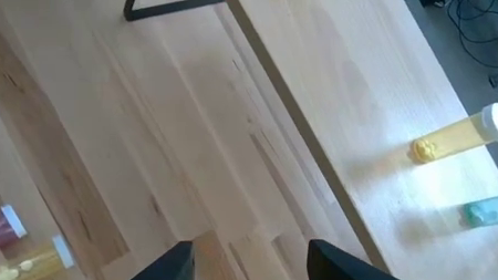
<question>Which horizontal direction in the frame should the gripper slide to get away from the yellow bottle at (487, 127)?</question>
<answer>left</answer>
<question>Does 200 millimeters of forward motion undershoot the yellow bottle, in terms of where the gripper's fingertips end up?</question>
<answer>no</answer>
